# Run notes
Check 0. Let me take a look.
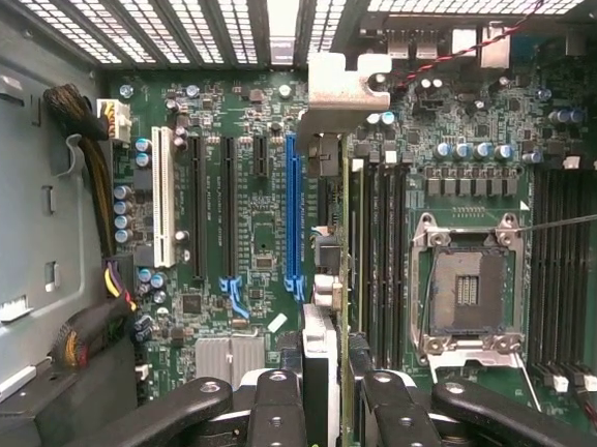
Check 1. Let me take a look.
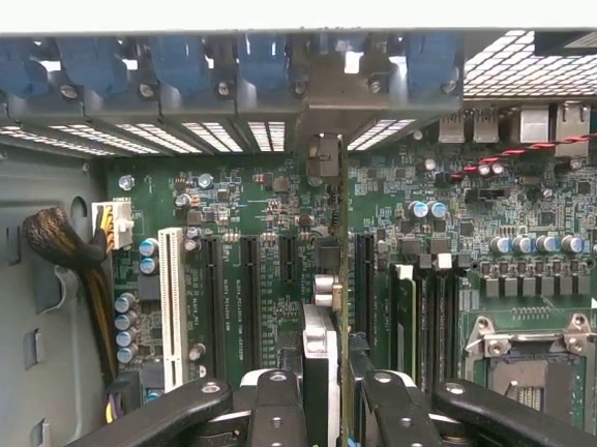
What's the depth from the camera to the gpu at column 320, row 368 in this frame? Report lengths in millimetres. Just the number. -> 132
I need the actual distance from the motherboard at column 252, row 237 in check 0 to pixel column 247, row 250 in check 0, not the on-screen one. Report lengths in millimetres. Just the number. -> 9
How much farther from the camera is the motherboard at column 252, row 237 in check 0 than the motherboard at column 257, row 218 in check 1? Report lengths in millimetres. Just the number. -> 45
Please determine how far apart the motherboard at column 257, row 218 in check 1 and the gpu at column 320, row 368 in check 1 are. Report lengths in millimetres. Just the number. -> 104
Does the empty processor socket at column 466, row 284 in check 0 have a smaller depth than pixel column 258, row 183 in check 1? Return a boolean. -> False
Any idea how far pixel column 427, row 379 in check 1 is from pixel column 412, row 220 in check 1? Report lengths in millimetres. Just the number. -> 88
